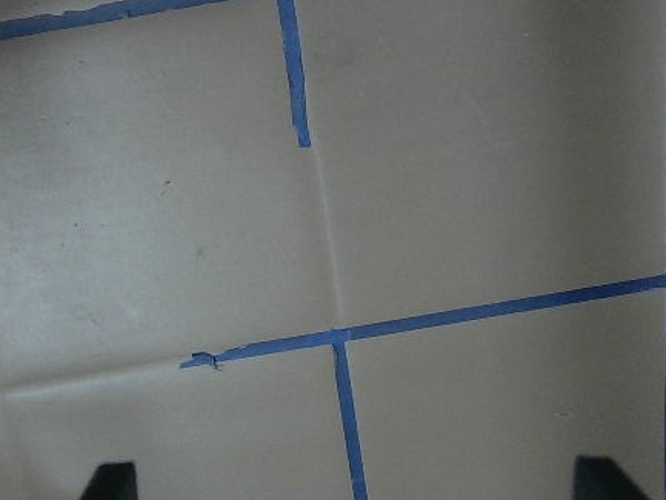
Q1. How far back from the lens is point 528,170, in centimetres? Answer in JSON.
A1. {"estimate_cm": 47.5}

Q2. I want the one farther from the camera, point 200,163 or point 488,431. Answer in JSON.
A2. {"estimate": "point 488,431"}

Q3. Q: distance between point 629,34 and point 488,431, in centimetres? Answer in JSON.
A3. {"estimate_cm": 29.4}

